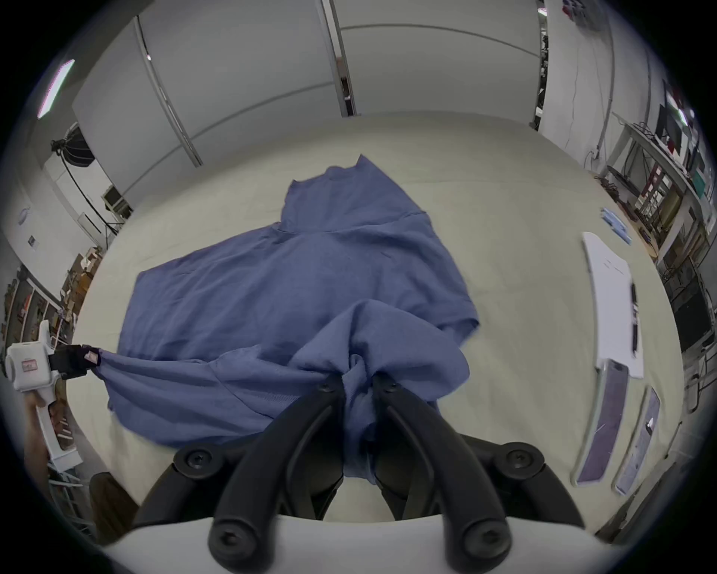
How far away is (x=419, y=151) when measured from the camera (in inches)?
14.97

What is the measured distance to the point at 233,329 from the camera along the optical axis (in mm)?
195

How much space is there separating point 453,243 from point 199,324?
32.5 centimetres

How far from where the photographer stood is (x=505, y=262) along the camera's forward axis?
218mm

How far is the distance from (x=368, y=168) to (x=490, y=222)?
8.79 inches

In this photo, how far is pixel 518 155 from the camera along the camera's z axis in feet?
1.183

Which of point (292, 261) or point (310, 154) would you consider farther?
point (310, 154)

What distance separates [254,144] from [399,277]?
2.709ft

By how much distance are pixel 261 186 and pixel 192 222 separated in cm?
19.2

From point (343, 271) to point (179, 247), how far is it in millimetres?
394

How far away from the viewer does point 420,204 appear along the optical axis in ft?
0.936

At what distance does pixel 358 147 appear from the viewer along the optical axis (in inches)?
16.66

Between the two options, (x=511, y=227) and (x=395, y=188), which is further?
(x=395, y=188)

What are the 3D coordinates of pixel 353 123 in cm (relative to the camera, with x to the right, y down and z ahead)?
(-1.6, -53.7, 56.1)

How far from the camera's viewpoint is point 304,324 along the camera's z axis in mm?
185

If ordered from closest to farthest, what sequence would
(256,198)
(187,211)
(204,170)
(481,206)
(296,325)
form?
(296,325)
(481,206)
(256,198)
(187,211)
(204,170)

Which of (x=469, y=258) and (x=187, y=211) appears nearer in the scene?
(x=469, y=258)

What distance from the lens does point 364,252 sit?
0.743 ft

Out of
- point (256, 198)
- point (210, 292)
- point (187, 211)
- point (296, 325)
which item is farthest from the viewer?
point (187, 211)

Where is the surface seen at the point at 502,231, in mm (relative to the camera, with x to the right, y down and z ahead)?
(199, -78, 243)

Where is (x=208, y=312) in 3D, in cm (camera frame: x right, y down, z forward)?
(-17.8, 3.0, 21.2)

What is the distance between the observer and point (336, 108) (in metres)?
0.852

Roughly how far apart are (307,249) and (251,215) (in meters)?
0.187
